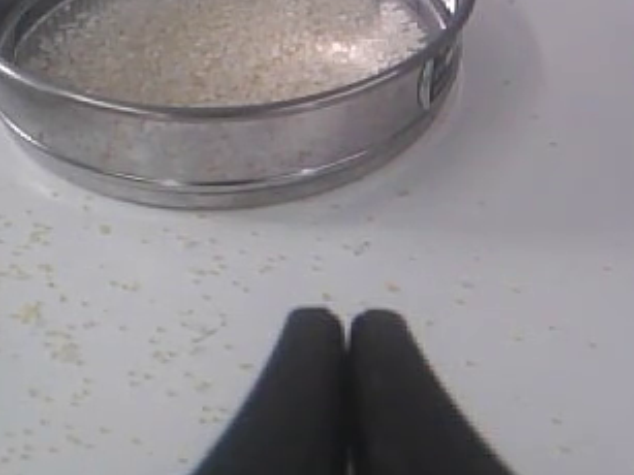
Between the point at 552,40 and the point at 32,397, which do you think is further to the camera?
the point at 552,40

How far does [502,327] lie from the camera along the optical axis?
0.323m

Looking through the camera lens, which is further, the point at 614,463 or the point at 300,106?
the point at 300,106

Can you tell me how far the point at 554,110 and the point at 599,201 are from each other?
0.054 m

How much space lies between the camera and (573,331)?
1.054 ft

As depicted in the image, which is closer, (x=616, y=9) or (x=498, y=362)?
(x=498, y=362)

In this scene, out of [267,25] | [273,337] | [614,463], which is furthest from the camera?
[267,25]

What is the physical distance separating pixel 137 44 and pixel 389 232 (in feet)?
0.478

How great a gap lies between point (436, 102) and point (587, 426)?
0.138 meters

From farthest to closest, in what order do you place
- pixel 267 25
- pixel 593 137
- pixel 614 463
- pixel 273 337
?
pixel 267 25 > pixel 593 137 > pixel 273 337 > pixel 614 463

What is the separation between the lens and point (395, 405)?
3.63 inches

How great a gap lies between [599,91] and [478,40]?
0.192 feet

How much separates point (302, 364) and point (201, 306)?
230mm

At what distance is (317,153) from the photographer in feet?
1.140

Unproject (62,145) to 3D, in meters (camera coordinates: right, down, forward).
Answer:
(-0.088, -0.032, 0.352)

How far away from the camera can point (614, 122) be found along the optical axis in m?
0.395

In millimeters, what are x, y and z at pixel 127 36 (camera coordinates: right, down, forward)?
(-81, -85, 428)

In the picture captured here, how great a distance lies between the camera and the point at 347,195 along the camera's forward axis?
365mm

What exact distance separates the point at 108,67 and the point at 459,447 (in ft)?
1.148

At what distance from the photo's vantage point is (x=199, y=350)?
0.316 m

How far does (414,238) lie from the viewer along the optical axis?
1.147 feet

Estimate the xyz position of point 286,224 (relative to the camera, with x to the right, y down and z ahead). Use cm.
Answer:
(-1.1, -0.5, 35.5)

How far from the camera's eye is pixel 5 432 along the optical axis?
0.969 ft
